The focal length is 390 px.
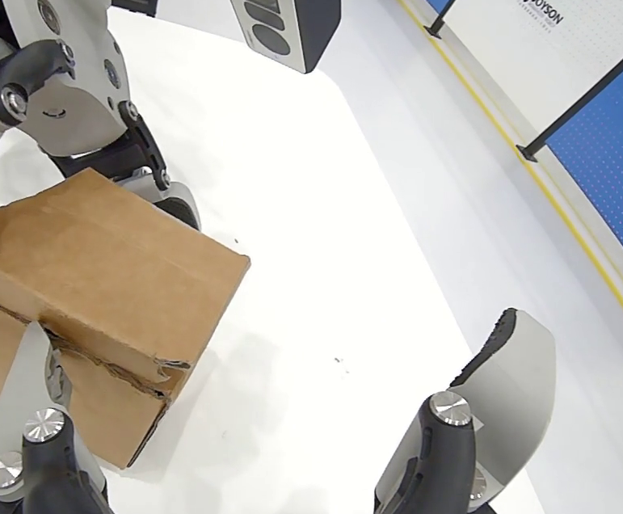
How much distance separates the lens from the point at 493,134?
2.776 metres

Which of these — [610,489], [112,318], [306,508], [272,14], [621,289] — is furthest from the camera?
[621,289]

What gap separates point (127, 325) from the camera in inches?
3.97

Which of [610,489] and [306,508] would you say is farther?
[610,489]

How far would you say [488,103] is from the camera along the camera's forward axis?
117.14 inches

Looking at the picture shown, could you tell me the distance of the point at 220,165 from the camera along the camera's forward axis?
1.060 ft

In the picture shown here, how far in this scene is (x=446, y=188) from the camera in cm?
204.4

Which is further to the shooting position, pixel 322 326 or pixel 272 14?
pixel 322 326

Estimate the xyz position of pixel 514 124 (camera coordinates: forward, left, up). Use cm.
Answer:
(287.7, -135.8, 89.2)

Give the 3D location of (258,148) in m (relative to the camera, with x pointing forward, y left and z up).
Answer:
(0.360, 0.055, 0.096)

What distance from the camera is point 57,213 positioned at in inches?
4.63

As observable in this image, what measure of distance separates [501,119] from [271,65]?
9.471ft

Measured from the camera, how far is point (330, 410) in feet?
0.789

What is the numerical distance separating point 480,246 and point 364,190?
64.50 inches

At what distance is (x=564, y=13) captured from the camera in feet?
8.381

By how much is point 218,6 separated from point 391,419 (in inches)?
88.20

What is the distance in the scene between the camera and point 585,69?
2.508m

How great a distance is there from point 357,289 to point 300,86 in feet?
0.896

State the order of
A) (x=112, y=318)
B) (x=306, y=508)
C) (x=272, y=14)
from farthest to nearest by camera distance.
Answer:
(x=306, y=508) → (x=272, y=14) → (x=112, y=318)

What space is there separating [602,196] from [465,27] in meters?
1.554

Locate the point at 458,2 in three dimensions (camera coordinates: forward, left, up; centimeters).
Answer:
(306.8, -104.4, 184.4)

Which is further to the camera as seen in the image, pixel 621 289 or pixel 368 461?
pixel 621 289

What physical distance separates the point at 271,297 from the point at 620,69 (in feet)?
9.654
